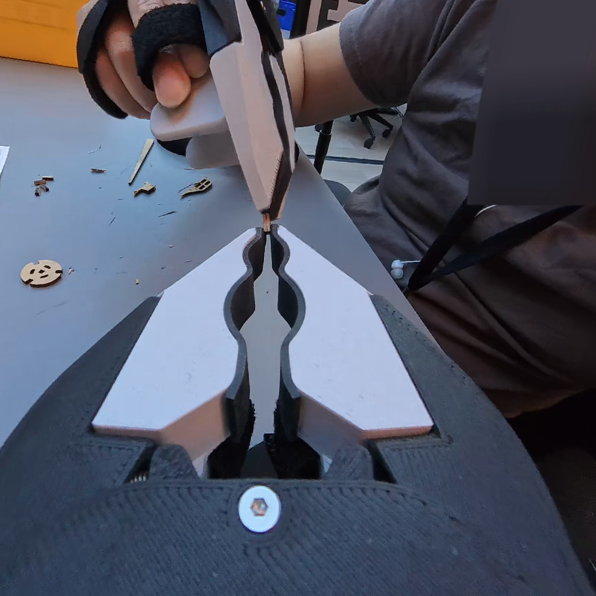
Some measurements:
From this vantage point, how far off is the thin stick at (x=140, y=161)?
0.355 metres

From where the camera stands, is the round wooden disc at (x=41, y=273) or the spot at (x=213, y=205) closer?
The round wooden disc at (x=41, y=273)

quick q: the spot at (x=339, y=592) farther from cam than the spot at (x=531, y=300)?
No

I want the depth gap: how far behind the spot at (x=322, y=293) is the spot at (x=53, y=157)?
0.224 metres

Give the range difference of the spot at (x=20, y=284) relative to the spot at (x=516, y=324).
-0.114 metres

